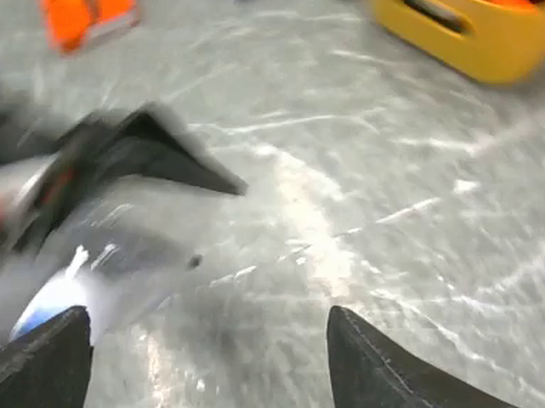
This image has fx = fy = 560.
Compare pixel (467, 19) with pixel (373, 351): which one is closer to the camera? pixel (373, 351)
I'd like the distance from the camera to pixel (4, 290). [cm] 22 cm
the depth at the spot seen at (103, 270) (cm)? 24 cm
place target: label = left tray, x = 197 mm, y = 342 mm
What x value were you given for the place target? The x value for the place target is 197 mm.
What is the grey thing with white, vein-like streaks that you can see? It is a marble-patterned surface, like a tabletop or counter.
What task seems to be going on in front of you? Possibly handling a blurry dark object
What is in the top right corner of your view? Part of a yellow bin or box
